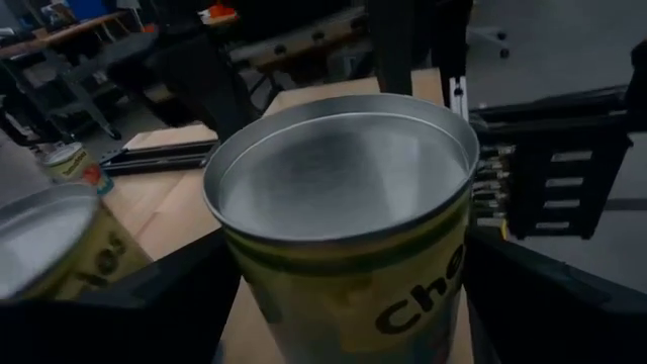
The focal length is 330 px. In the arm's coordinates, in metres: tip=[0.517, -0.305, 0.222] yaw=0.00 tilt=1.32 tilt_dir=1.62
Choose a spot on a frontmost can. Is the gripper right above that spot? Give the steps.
Frontmost can: pixel (344, 203)
Where the gripper would land: (356, 242)
Gap right in the picture ≈ -0.001 m
Gap up in the picture ≈ -0.007 m (as if seen from straight overhead; perspective puts the point's pixel above the landing spot)
Picture right, in the arm's axes = (cos(yaw), sin(yaw)) = (cos(0.00), sin(0.00)) = (1.000, 0.000)
Picture up, in the arm's axes = (-sin(yaw), cos(yaw)) = (0.000, 1.000)
Move = gap right · picture right + gap up · picture up = -0.001 · (1.000, 0.000) + (-0.007) · (0.000, 1.000) = (-0.001, -0.007) m
Target = tip + move = (0.517, -0.305) + (-0.001, -0.007) = (0.516, -0.312) m
Length of the move = √((-0.001)² + (-0.007)²) = 0.007 m
Lined up (within 0.02 m)? 0.007 < 0.02, so yes
